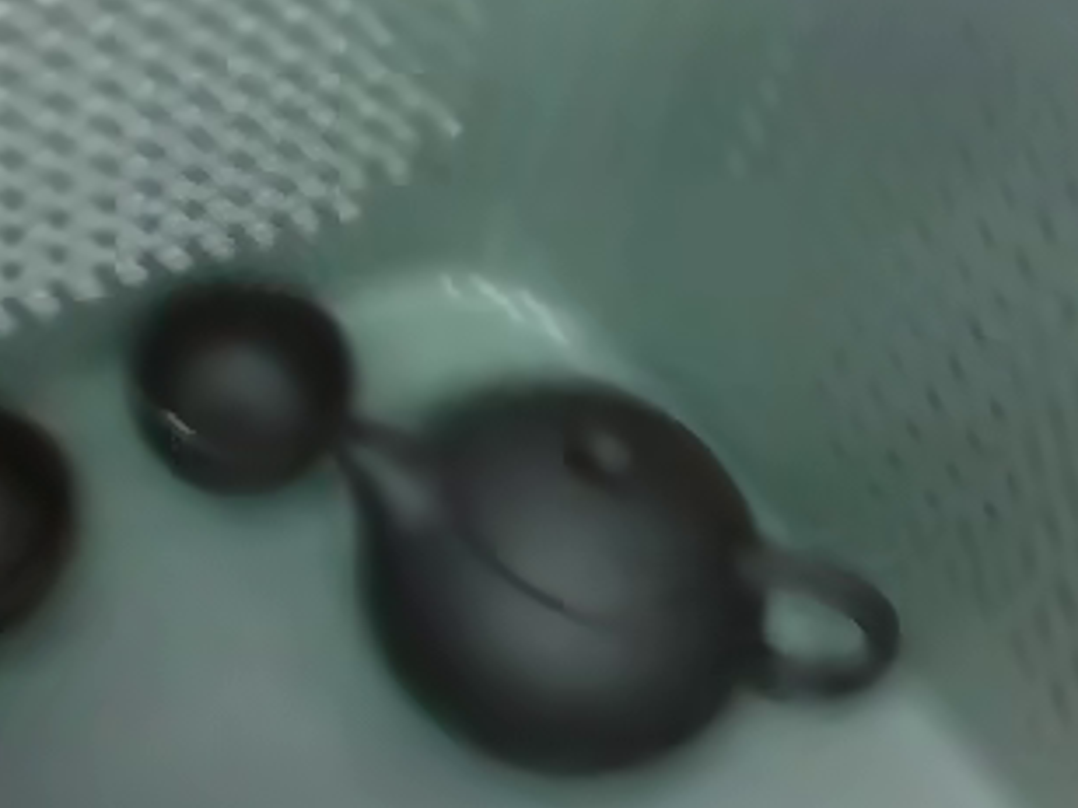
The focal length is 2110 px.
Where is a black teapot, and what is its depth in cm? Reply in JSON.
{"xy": [568, 564], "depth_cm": 39.0}
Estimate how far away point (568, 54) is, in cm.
42.9
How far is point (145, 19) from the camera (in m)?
0.38
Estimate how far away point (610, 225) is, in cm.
45.7
